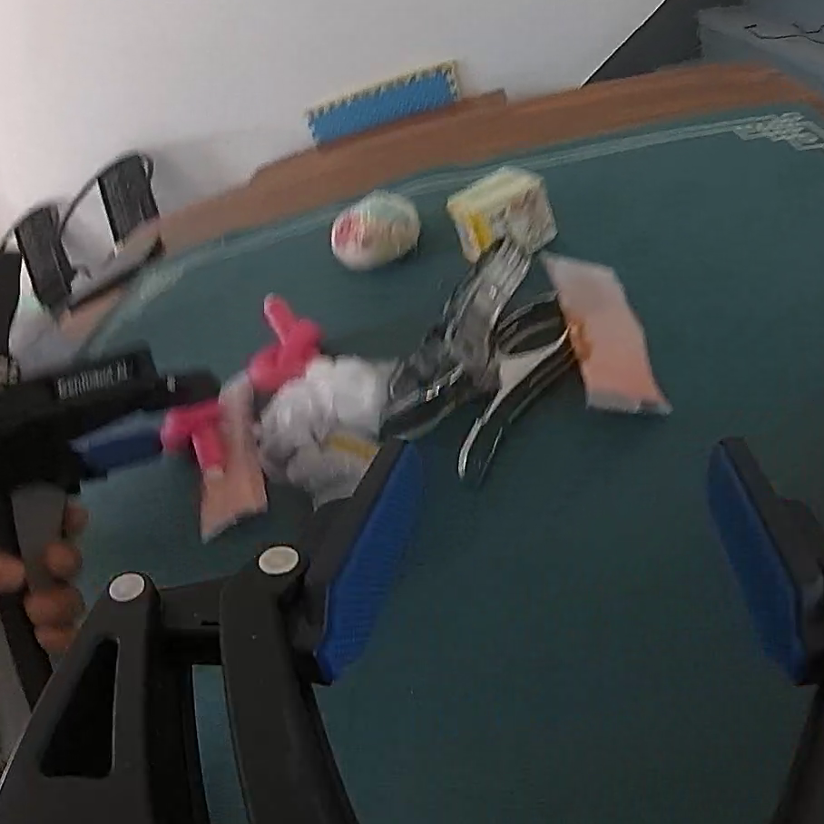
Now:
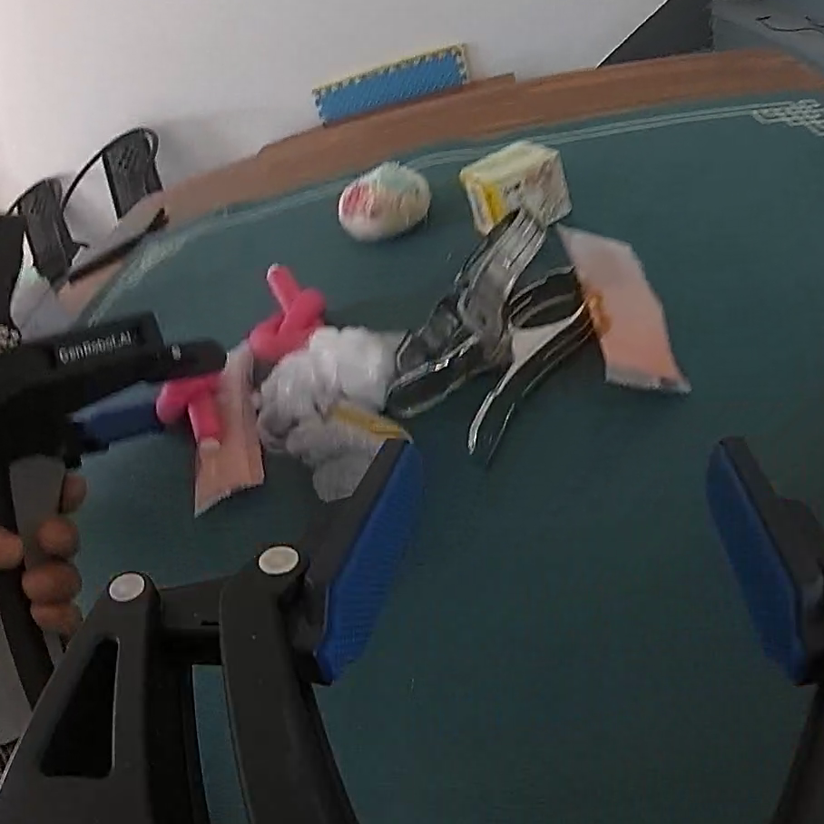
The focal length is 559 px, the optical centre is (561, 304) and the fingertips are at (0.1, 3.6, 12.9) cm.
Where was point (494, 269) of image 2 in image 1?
[480, 298]
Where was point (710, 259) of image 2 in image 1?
[691, 280]
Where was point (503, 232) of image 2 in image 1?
[489, 261]
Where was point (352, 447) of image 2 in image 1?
[348, 476]
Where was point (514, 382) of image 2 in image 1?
[501, 409]
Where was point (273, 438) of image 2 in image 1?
[274, 467]
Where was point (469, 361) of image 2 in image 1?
[459, 389]
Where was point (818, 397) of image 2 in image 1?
[795, 413]
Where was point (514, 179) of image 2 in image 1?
[499, 207]
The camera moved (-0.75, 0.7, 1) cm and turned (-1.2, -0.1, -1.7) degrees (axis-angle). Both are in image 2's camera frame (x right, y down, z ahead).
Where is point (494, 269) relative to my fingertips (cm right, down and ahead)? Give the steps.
Match in image 1: (480, 298)
Lens distortion: small
Corrected for the turn = (480, 298) rotated by (1.2, 0.1, 1.7) degrees = (481, 284)
Disparity in y = 284 - 269 = 15 px
Pixels from centre = 284 - 304 = -20 px
Depth = (focal length × move down - pixels from centre × move ahead) / disparity = (559 × 0.7 - (-20) × 1) / 15 = (391.3 - (-20)) / 15 = 411.3 / 15 = 27.4 cm
Right of the camera = (x - centre x) × depth / focal length = (494 - 561) × 27.4 / 559 = -3.3 cm
Down from the camera = (y - centre y) × depth / focal length = (269 - 304) × 27.4 / 559 = -1.7 cm
From the fingertips = (right, down, depth) - fingertips = (-3.3, -1.7, 27.4) - (0.1, 3.6, 12.9) = (-3.4, -5.3, 14.5) cm
If I closed now, would that point be between the fingertips? no
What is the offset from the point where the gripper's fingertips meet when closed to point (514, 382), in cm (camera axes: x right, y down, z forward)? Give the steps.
Match in image 1: (501, 409)
Lens distortion: small
Corrected for the turn = (501, 409) rotated by (1.2, 0.1, 1.7) degrees = (499, 395)
Disparity in x = 499 - 514 = -15 px
Pixels from centre = 499 - 561 = -62 px
Depth = (focal length × move right - pixels from centre × move ahead) / disparity = (559 × (-0.75) - (-62) × 1) / (-15) = (-419.25 - (-62)) / (-15) = -357.25 / (-15) = 23.8 cm
Right of the camera = (x - centre x) × depth / focal length = (514 - 561) × 23.8 / 559 = -2.0 cm
Down from the camera = (y - centre y) × depth / focal length = (382 - 304) × 23.8 / 559 = 3.3 cm
From the fingertips = (right, down, depth) - fingertips = (-2.0, 3.3, 23.8) - (0.1, 3.6, 12.9) = (-2.1, -0.3, 10.9) cm
If I closed now, would that point be between the fingertips? no
